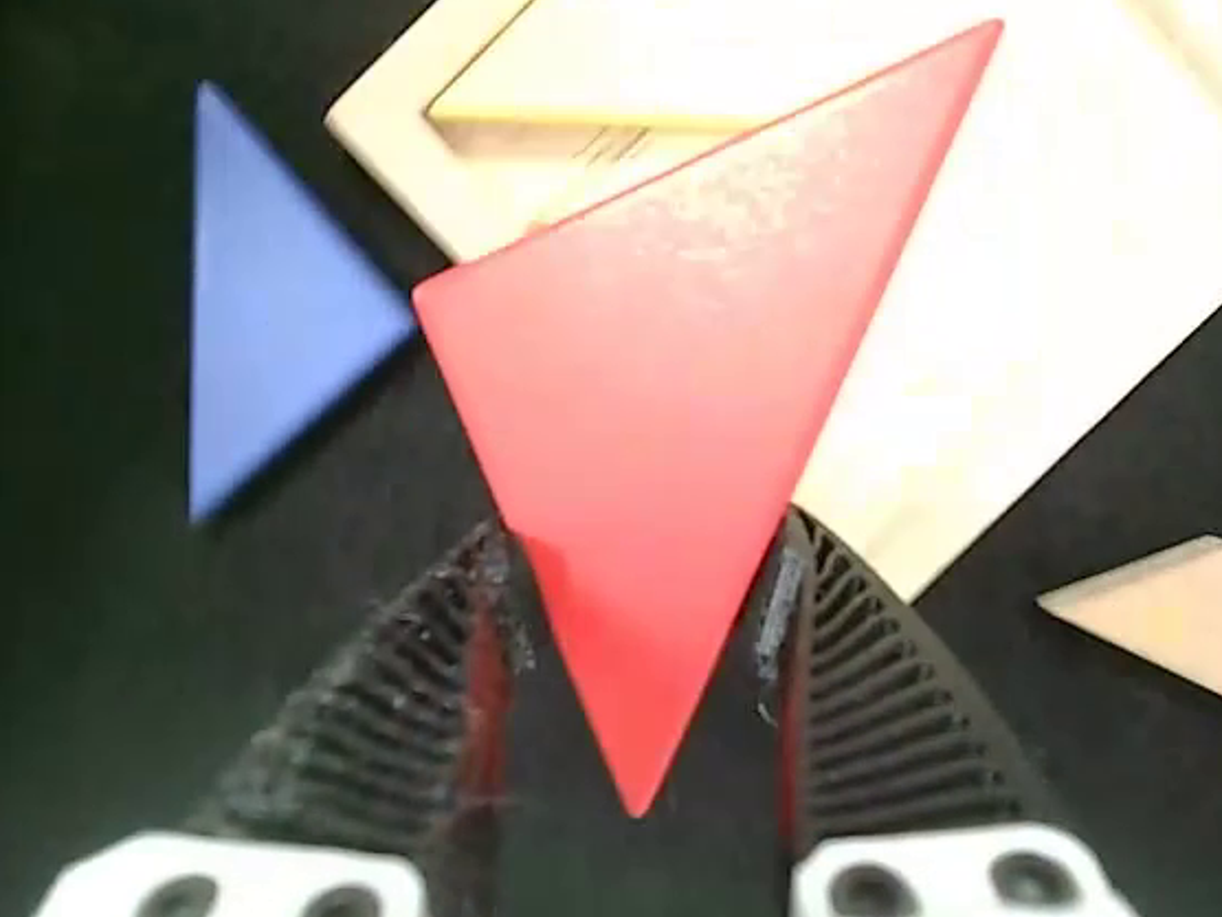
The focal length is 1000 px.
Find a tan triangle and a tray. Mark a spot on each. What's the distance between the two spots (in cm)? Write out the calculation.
Tan triangle: pixel (1176, 619), depth ≈ 17.6 cm
Tray: pixel (1084, 166), depth ≈ 17.2 cm
Offset across the image ≈ 8.1 cm
Depth offset = 17.6 − 17.2 = 0.4 cm
Straight-line distance = √(offset across the image² + depth offset²) = √(8.1² + 0.4²) = 8.1 cm
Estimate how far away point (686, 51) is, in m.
0.165
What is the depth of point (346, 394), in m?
0.167
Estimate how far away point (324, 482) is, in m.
0.168
